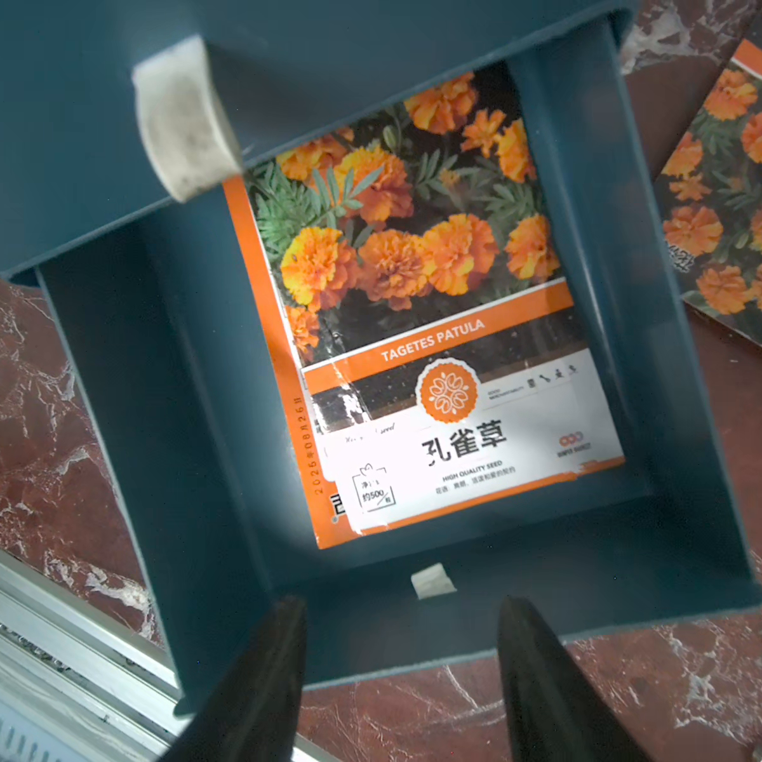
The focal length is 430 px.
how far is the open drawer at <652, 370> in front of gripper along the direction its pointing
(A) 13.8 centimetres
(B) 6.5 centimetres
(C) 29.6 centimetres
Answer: (B)
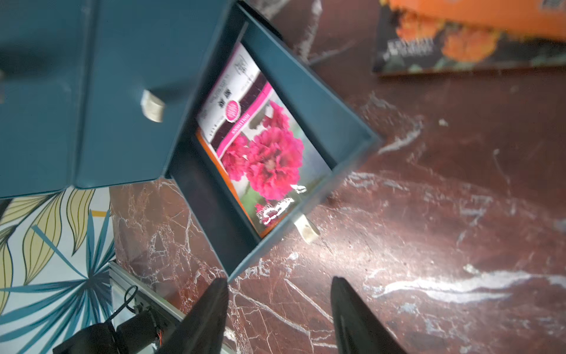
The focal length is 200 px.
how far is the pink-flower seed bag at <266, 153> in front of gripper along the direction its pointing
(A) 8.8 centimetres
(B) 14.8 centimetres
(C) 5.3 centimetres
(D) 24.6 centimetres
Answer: (B)
